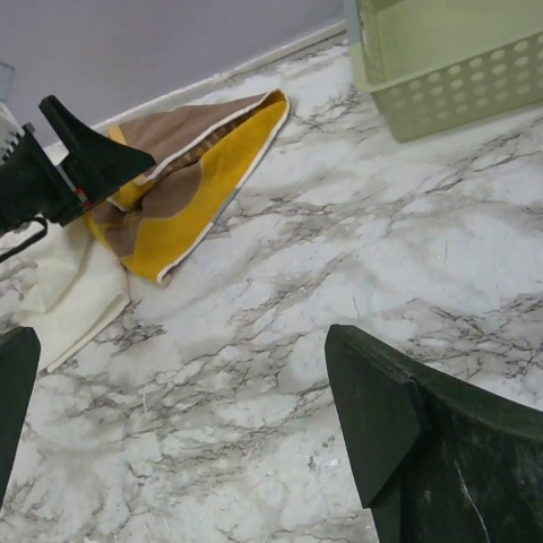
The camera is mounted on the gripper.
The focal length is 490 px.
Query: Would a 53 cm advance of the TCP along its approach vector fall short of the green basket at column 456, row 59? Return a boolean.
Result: False
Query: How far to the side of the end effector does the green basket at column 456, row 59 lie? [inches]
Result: 7.8 in to the right
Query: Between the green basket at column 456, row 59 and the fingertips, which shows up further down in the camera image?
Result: The fingertips
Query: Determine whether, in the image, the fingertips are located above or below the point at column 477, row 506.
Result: Above
